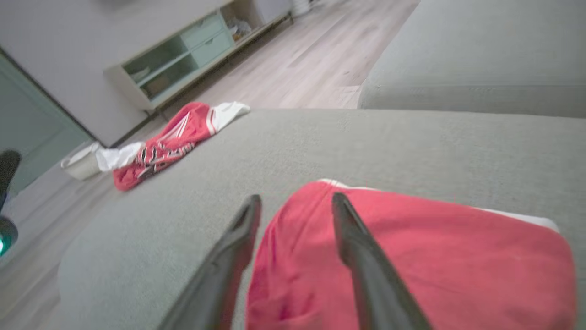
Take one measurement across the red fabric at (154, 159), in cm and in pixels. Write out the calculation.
Real span ≈ 24.5 cm
Opposite edges: (120, 190), (210, 109)
Span in pixels = sqrt((210 - 120)^2 + (190 - 109)^2) = 121 px
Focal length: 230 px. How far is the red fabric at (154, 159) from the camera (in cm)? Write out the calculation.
Distance from the camera = focal length * real span / span in pixels = 230 * 24.5 / 121 = 46.6 cm
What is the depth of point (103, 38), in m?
1.691
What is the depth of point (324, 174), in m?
0.259
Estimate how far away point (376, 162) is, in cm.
24.5
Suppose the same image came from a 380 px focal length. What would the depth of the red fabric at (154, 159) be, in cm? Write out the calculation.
Distance from the camera = focal length * real span / span in pixels = 380 * 24.5 / 121 = 76.9 cm
